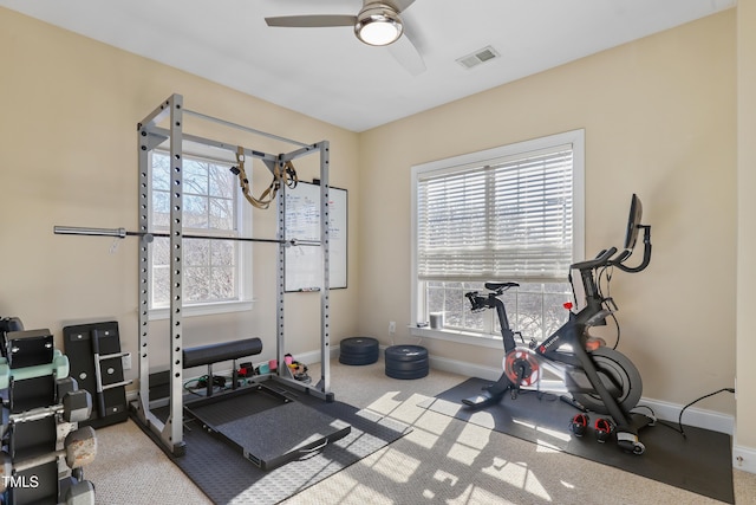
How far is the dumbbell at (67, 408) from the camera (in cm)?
135.2
